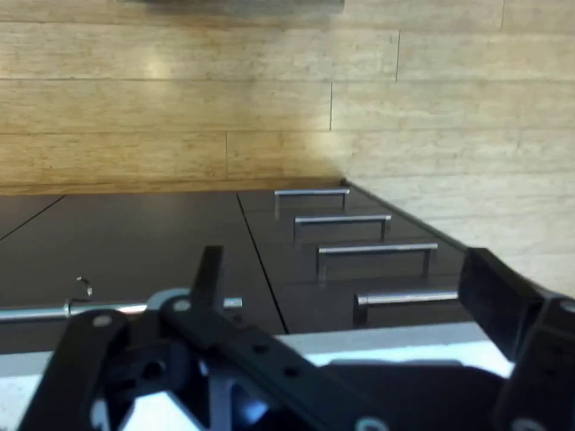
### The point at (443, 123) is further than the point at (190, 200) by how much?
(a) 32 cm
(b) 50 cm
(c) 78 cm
a

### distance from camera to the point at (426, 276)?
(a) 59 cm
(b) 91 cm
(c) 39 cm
a

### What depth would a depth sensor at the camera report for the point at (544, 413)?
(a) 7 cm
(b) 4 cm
a

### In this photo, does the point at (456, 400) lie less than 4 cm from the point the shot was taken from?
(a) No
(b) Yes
a

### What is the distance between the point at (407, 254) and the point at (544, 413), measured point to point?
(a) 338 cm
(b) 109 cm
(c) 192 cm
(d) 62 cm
d

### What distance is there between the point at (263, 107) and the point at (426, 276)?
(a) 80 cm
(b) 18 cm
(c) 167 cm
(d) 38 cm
a

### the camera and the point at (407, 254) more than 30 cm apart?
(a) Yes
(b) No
a

